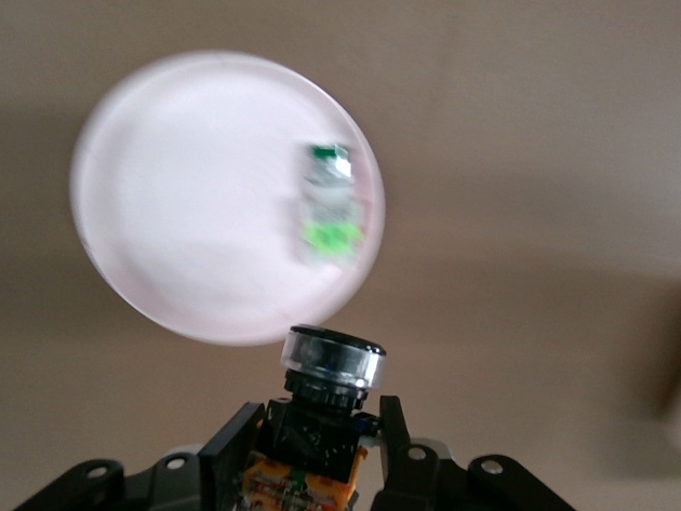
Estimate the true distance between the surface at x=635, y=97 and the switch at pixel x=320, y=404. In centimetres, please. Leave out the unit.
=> 33.3
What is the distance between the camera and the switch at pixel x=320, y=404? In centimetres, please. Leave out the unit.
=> 13.8
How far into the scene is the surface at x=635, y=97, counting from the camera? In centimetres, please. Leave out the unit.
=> 31.2
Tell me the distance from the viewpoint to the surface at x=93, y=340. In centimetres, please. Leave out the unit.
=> 29.3
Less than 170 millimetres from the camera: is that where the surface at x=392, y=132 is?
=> No.
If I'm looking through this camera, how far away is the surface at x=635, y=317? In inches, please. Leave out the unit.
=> 15.3
